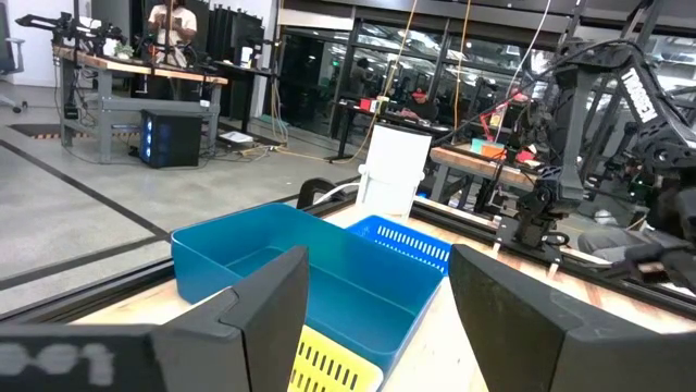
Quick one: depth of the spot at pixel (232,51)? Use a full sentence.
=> Seen from the camera, the spot at pixel (232,51) lies at a depth of 3.49 m.
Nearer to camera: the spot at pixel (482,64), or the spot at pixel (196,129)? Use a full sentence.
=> Of the spot at pixel (196,129) and the spot at pixel (482,64), the one nearer the lens is the spot at pixel (196,129).
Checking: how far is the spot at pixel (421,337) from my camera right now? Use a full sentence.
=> From the lens, the spot at pixel (421,337) is about 0.40 m away.
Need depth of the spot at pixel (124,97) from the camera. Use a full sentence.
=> The z-distance from the camera to the spot at pixel (124,97) is 3.01 m.
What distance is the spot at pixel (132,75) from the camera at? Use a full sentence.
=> The distance between the camera and the spot at pixel (132,75) comes out to 3.05 m.
